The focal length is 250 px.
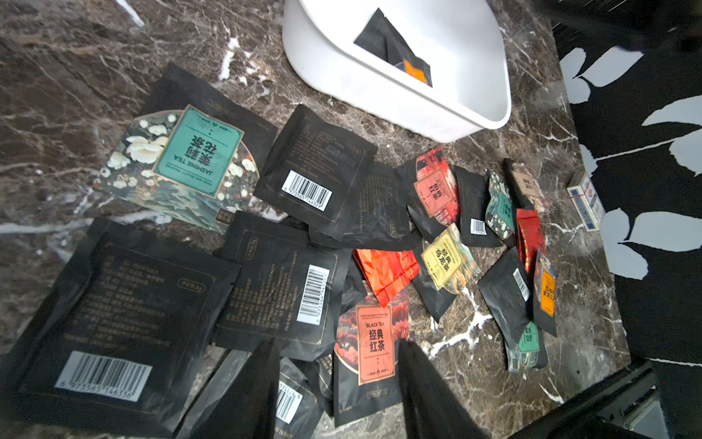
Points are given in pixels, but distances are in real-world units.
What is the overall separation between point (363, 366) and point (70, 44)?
10.72 inches

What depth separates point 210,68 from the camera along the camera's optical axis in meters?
0.181

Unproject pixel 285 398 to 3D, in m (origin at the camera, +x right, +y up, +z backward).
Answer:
(-0.040, -0.116, -0.164)

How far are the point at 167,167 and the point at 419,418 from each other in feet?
0.579

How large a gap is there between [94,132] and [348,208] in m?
0.162

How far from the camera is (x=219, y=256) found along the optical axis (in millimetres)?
158

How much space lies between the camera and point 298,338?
169mm

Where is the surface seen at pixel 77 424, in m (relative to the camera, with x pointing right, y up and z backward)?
(-0.128, -0.095, -0.118)

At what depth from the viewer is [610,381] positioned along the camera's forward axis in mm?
382

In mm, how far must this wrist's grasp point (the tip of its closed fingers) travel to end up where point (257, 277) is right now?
89

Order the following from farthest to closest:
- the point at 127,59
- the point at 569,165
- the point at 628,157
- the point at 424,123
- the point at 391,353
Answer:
the point at 628,157 > the point at 569,165 > the point at 424,123 > the point at 391,353 > the point at 127,59

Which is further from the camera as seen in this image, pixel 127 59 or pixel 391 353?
pixel 391 353

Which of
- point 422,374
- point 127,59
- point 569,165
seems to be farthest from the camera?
point 569,165

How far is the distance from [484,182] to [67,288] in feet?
1.265

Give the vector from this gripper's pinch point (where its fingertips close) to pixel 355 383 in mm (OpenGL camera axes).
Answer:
(8, -70, -91)

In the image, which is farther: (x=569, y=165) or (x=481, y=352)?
(x=569, y=165)

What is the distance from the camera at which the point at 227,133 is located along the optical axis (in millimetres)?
171

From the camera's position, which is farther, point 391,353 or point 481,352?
point 481,352

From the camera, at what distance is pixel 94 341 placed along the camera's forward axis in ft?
0.408

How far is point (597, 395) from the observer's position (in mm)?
346

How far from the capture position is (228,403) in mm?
66

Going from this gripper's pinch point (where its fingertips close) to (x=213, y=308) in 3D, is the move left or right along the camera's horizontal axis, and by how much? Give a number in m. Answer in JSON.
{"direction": "left", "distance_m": 0.079}

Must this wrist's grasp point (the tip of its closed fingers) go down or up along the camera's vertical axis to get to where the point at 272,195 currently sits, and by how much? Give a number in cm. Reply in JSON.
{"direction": "up", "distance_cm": 6.3}

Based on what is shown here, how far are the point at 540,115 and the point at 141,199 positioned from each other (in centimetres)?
59.9

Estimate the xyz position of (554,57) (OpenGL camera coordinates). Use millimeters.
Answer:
(476, 330, -555)

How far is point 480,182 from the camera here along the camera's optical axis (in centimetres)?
31.5

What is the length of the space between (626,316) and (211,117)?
2.605 feet
